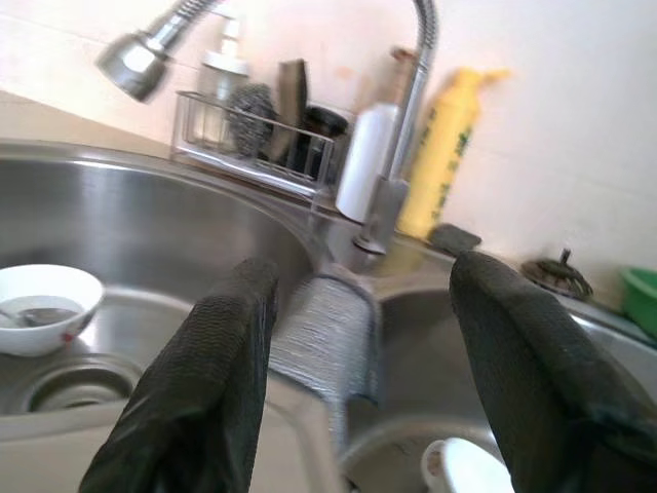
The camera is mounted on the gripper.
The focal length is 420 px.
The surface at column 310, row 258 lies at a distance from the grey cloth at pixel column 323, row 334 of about 128 mm.
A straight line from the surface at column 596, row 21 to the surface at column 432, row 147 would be 193 mm long.
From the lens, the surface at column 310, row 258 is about 382 mm away.
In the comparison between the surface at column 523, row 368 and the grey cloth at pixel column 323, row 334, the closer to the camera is the surface at column 523, row 368.
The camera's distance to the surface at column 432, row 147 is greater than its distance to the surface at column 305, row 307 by 155 mm.
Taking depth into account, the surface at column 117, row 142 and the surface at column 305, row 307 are 409 mm apart.
